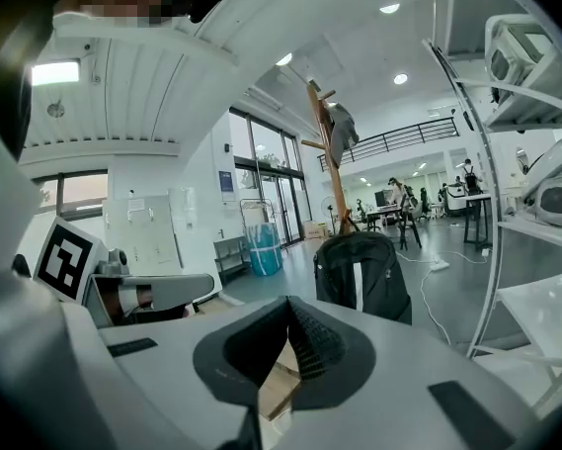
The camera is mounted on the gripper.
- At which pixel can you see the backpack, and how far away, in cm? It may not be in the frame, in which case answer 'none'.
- <361, 274>, 42.9 cm
